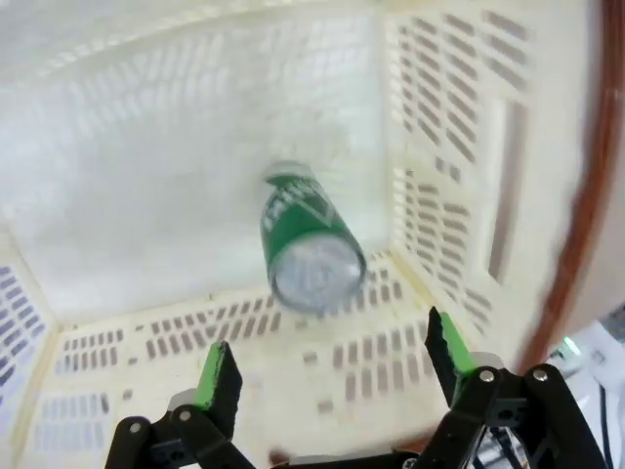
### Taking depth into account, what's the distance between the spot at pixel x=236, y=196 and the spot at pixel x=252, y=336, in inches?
4.5 inches

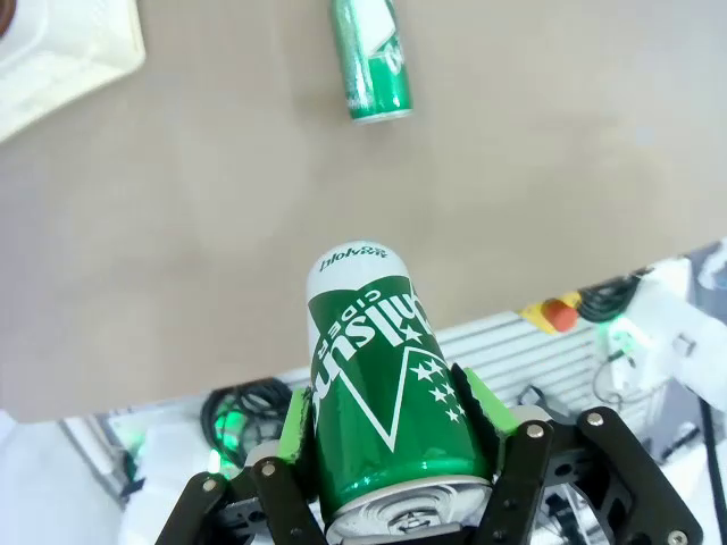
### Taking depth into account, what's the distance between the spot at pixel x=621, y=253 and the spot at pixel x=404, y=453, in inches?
17.6 inches

